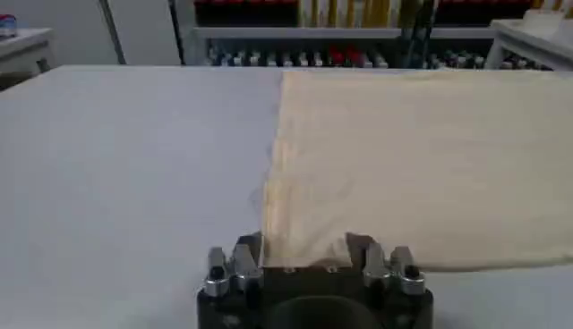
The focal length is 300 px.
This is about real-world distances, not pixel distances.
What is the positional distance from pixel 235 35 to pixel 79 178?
109.4cm

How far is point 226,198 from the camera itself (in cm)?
27.9

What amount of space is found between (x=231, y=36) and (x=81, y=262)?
1.201 metres

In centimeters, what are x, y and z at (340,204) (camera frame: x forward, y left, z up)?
(27.2, -4.9, -3.3)

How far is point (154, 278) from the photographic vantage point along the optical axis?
0.209m

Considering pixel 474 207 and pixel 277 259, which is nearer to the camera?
pixel 277 259

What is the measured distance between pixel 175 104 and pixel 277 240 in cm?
31.2

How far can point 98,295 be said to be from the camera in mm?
198

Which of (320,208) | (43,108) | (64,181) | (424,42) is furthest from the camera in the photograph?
(424,42)

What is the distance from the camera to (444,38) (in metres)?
1.419

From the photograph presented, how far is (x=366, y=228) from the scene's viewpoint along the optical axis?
247 mm

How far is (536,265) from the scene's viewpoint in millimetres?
221

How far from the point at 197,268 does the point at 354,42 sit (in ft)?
4.790

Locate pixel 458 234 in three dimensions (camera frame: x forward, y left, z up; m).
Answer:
(0.243, -0.142, -0.055)

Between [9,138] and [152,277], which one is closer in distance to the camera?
[152,277]

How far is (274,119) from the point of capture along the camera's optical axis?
41.3cm

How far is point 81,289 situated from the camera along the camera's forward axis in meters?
0.201

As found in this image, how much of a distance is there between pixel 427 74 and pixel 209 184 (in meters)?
0.487

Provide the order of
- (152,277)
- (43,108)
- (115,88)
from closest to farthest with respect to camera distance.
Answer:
(152,277) < (43,108) < (115,88)

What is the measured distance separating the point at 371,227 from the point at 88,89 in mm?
510

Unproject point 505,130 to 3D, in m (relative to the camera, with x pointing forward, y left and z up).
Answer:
(0.393, -0.292, 0.051)

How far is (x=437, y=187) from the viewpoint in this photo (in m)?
0.293
